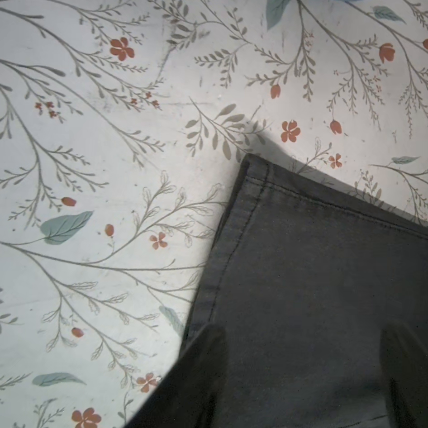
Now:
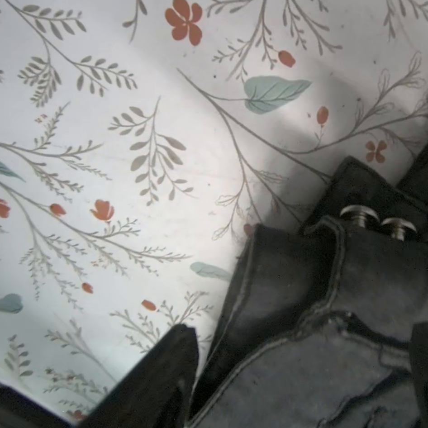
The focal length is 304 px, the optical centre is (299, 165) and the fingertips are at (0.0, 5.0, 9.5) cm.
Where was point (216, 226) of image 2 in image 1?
[46, 340]
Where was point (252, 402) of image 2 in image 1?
out of view
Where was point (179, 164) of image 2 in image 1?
out of view
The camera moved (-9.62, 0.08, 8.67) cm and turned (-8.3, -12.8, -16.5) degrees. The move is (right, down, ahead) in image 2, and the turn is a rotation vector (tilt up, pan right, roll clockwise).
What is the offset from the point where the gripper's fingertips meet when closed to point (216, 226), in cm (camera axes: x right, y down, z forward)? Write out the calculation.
Match in image 1: (46, 340)
Lens distortion: small
With the camera's turn undone = (46, 340) rotated by (8.3, 12.8, 16.5) degrees = (128, 212)
Disparity in x = 128 − 216 = -88 px
Pixels from centre = 128 − 299 = -171 px
Depth = (focal length × move right − pixels from centre × move ahead) ÷ disparity = (304 × (-9.62) − (-171) × 8.67) ÷ (-88) = (-2924.48 − (-1482.57)) ÷ (-88) = -1441.91 ÷ (-88) = 16.4 cm
Right of the camera ≈ -4.5 cm
Down from the camera ≈ 3.1 cm
Offset = (right, down, depth) − fingertips = (-4.5, 3.1, 16.4) − (0.0, 5.0, 9.5) = (-4.5, -1.9, 6.9) cm
Is that point where the fingertips would close? no
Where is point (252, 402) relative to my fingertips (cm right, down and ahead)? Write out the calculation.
Match in image 1: out of view, so can't triangulate
Estimated depth ≈ 13.5 cm
Right of the camera ≈ -2.1 cm
Down from the camera ≈ 9.9 cm
Offset = (right, down, depth) − fingertips = (-2.1, 9.9, 13.5) − (0.0, 5.0, 9.5) = (-2.1, 4.9, 4.0) cm
Is that point where the fingertips would close? no
